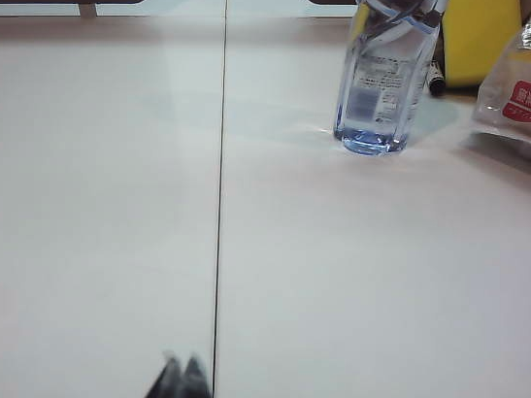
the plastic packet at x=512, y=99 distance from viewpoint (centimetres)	34.6
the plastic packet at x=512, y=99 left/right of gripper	right
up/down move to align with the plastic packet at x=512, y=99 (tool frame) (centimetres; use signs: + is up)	-3.6
